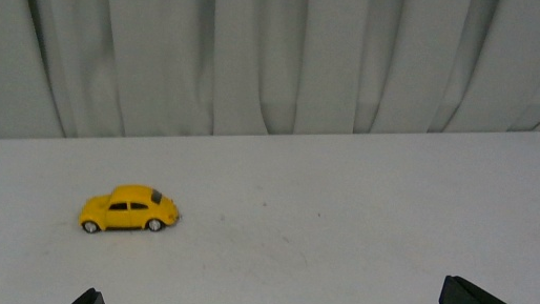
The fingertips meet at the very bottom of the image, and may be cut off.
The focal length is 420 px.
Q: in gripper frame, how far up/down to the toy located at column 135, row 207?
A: 177mm down.
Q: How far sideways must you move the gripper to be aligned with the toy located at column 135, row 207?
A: 106mm left.
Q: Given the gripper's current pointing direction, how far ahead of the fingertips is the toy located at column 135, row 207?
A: Approx. 327mm.
